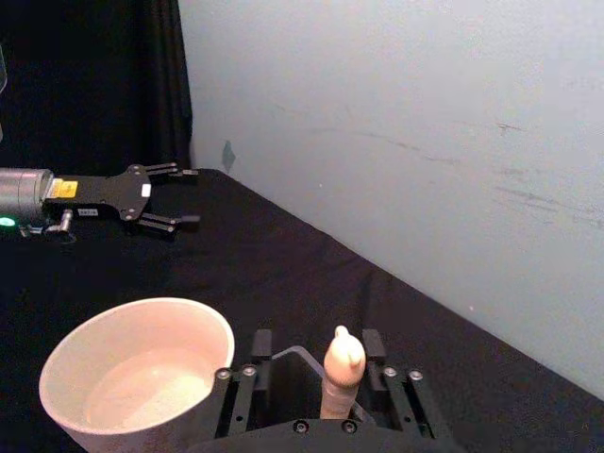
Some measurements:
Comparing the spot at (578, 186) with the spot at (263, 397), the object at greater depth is the spot at (578, 186).
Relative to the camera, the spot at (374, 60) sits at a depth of 466 mm.
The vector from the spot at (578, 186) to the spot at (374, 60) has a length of 272 mm.
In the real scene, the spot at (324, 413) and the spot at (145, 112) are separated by 979 mm, point to point.
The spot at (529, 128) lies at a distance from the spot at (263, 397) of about 343 mm.
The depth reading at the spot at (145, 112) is 970 mm.
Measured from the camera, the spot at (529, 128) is 340 mm away.
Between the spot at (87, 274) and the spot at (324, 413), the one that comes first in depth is the spot at (324, 413).
